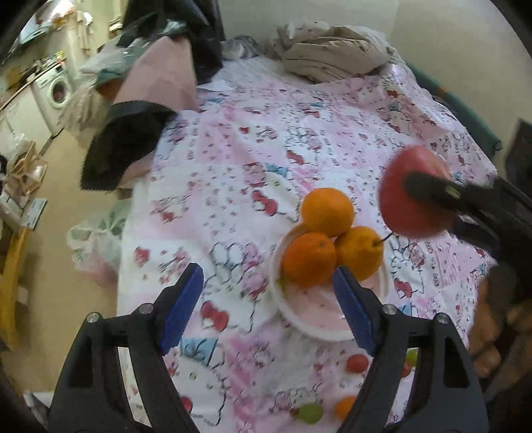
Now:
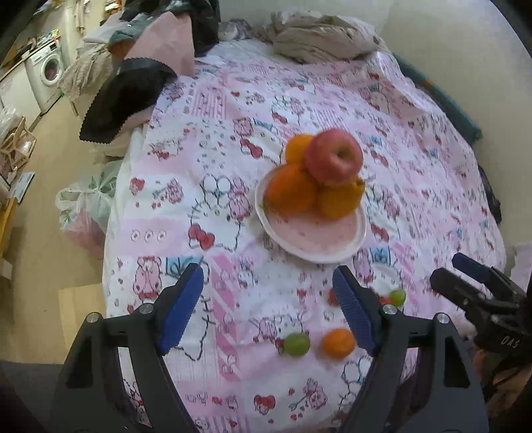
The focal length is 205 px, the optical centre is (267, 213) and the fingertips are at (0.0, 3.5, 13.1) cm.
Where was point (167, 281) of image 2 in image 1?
[182, 363]
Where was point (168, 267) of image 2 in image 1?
[182, 348]
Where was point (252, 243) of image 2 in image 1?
[268, 321]
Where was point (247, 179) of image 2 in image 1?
[262, 245]
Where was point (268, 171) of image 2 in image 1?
[284, 234]
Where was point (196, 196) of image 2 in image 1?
[206, 269]
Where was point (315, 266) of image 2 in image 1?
[333, 343]
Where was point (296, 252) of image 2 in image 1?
[314, 333]
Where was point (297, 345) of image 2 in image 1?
[311, 413]
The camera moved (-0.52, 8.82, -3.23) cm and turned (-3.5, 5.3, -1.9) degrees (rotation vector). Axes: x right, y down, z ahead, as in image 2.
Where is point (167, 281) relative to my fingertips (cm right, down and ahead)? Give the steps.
Match in image 1: (182, 363)
Lens distortion: too large to triangulate
Depth ≈ 22.8 cm
Right of the camera ≈ -12.8 cm
Down from the camera ≈ 8.6 cm
From the fingertips = (right, down, depth) - fingertips = (-12.8, 8.6, 22.8) - (0.0, 3.5, 13.1) = (-12.8, 5.1, 9.7) cm
Between the fingers? no
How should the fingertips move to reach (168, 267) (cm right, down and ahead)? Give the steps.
Match in image 1: (182, 348)
Lens distortion: too large to triangulate
Depth ≈ 23.9 cm
Right of the camera ≈ -12.9 cm
Down from the camera ≈ 7.0 cm
From the fingertips = (right, down, depth) - fingertips = (-12.9, 7.0, 23.9) - (0.0, 3.5, 13.1) = (-12.9, 3.5, 10.8) cm
Between the fingers? no
